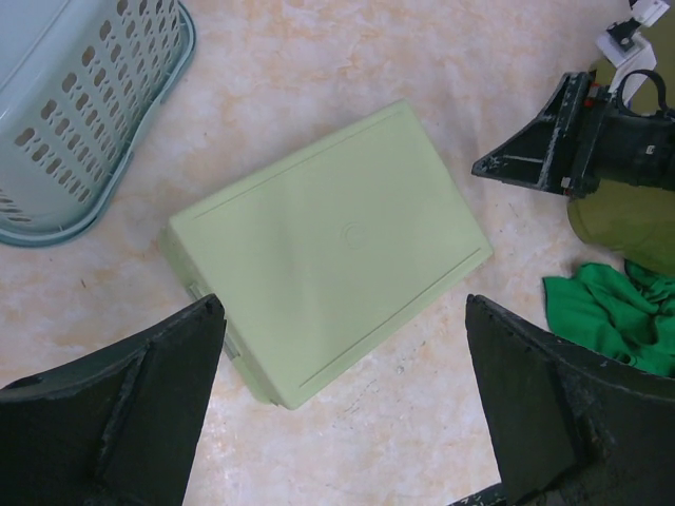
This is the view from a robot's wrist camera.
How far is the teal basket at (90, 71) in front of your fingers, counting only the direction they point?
18 cm
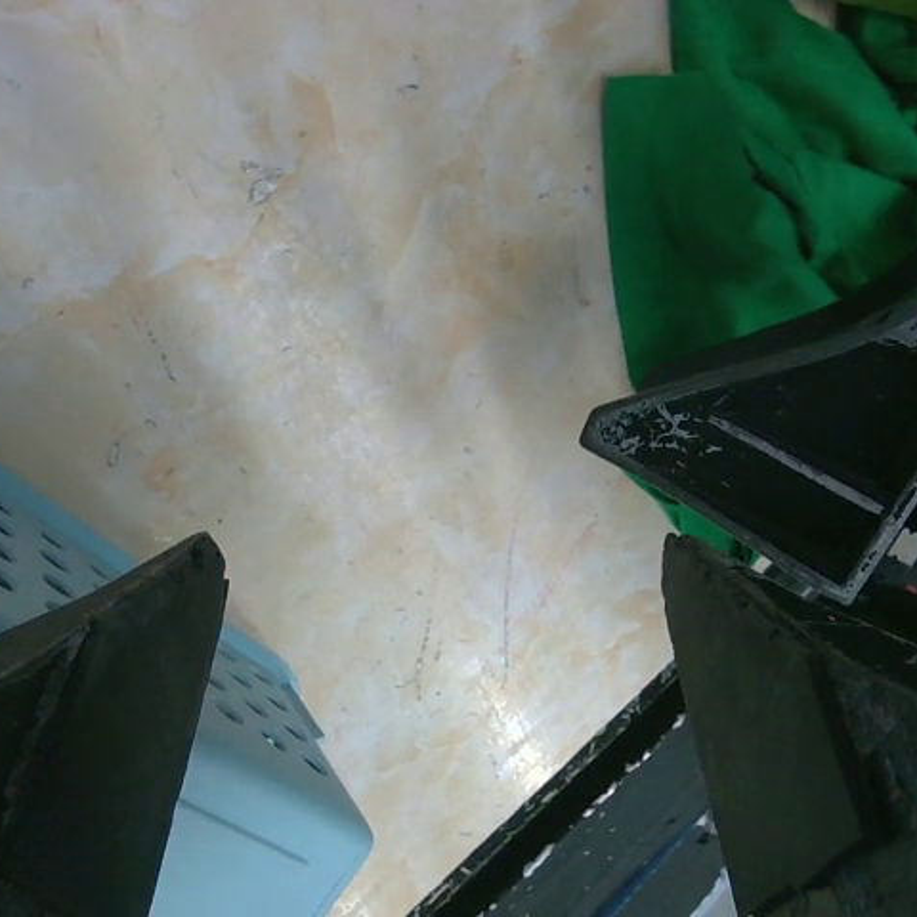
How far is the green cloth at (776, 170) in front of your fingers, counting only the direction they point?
20 cm
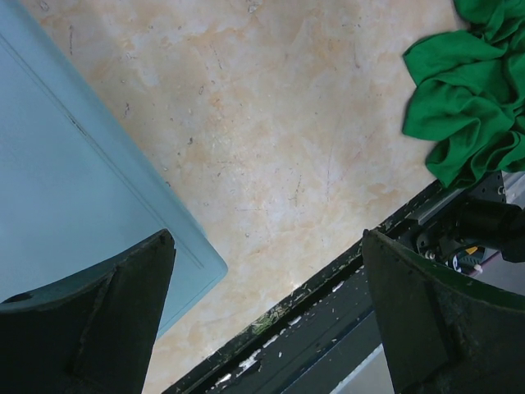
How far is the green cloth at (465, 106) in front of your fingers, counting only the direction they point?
26 cm
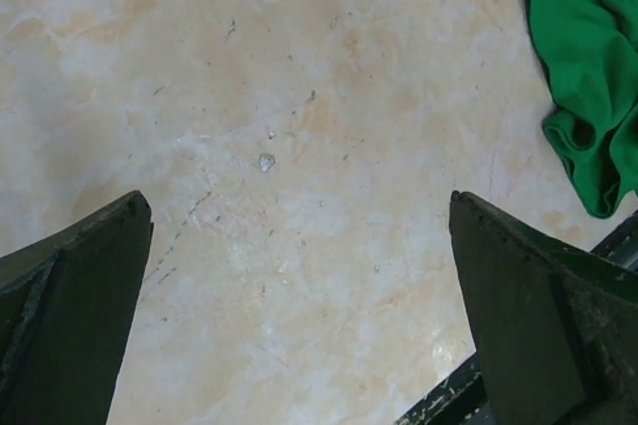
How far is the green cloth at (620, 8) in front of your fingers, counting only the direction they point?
26 cm
